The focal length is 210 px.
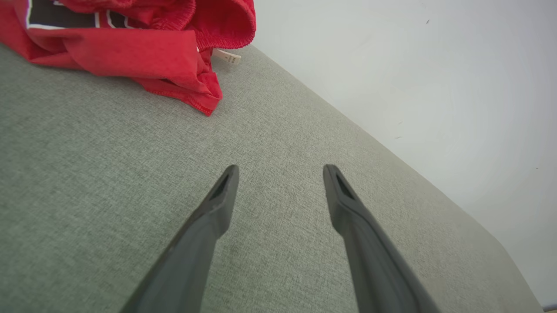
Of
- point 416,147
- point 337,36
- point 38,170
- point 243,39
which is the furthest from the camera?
point 416,147

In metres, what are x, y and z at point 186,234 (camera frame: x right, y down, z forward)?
(-0.029, 0.027, 0.069)

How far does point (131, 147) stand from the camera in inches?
5.84

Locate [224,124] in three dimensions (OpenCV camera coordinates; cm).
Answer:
(-4.8, -2.5, 20.3)

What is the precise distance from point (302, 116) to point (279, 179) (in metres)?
0.127

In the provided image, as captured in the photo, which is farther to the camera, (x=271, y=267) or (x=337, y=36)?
(x=337, y=36)

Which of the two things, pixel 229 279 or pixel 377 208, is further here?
pixel 377 208

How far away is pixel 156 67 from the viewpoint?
15.4 centimetres

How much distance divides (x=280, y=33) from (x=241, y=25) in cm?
33.9

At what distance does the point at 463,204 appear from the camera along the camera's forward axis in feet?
2.211

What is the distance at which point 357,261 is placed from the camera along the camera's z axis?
0.219ft

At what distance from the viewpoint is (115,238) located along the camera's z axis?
0.118 metres

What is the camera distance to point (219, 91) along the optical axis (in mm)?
215

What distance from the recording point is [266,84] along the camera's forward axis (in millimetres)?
301

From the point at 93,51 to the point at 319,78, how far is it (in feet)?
1.656

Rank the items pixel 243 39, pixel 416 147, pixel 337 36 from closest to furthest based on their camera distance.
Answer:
pixel 243 39 → pixel 337 36 → pixel 416 147

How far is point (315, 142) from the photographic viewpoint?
0.872ft

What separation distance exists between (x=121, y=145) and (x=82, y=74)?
2.87 inches

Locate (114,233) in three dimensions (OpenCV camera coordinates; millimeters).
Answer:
(-91, 47, 119)

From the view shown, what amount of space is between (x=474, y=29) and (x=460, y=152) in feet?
1.065

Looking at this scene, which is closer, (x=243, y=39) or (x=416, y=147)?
(x=243, y=39)

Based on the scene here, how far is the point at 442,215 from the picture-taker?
13.91 inches

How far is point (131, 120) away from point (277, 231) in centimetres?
14.0
